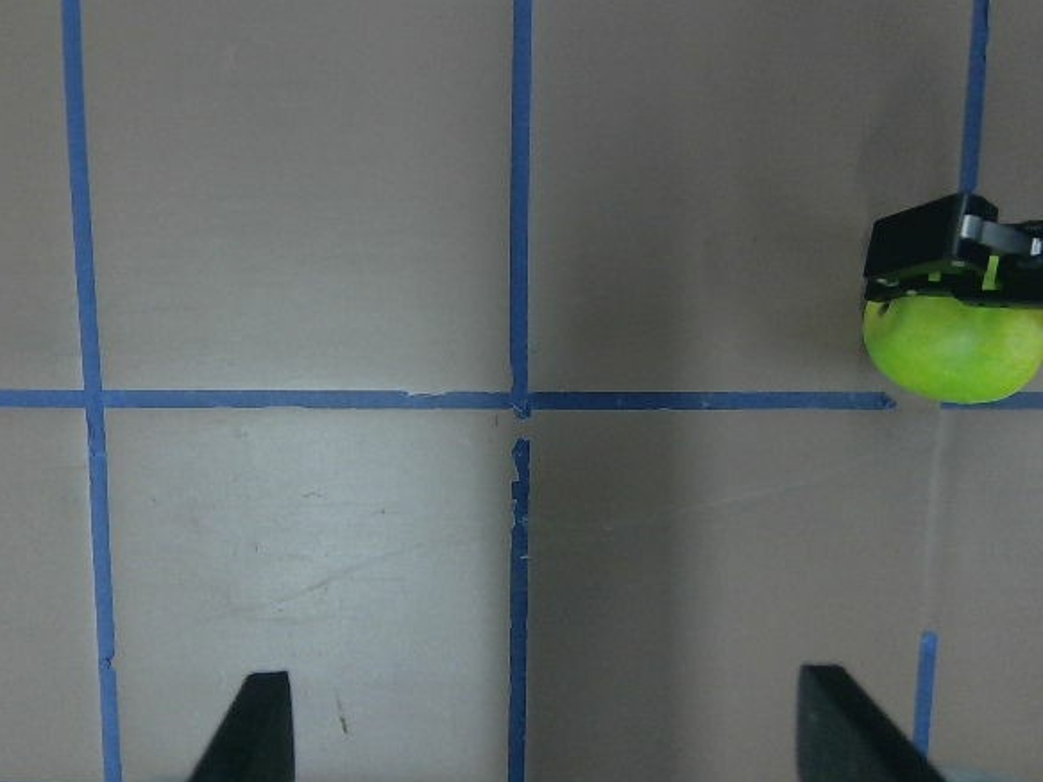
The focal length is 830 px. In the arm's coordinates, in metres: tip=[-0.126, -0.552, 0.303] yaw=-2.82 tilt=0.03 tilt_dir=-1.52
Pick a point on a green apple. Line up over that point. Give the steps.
Green apple: pixel (949, 349)
Going straight down, the gripper lands at: (497, 443)
Gap right in the picture: about 0.216 m
Gap up in the picture: about 0.050 m
Picture right, in the arm's axes = (cos(yaw), sin(yaw)) = (cos(-2.82), sin(-2.82)) = (-0.949, -0.316)
Picture up, in the arm's axes = (-sin(yaw), cos(yaw)) = (0.316, -0.949)
Move = gap right * picture right + gap up * picture up = 0.216 * (-0.949, -0.316) + 0.050 * (0.316, -0.949) = (-0.189, -0.116) m
Goal = tip + move = (-0.126, -0.552) + (-0.189, -0.116) = (-0.315, -0.668) m
Distance to move = sqrt((-0.189)^2 + (-0.116)^2) = 0.222 m
Lined up already (within 0.02 m)? 0.222 >= 0.02, so no
